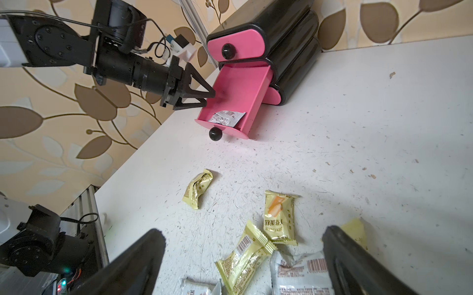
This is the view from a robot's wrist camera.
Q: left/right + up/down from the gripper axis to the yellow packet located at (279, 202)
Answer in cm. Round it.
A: right by 6 cm and down by 10 cm
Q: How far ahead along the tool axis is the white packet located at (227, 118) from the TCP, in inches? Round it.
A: approximately 11 in
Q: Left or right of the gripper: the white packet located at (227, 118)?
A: left
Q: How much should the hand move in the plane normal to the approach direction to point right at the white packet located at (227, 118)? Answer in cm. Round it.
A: left by 3 cm and down by 3 cm
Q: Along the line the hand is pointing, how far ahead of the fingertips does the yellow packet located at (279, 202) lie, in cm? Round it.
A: approximately 13 cm
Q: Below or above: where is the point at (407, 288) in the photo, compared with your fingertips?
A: below
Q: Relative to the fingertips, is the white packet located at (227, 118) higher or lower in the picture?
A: higher
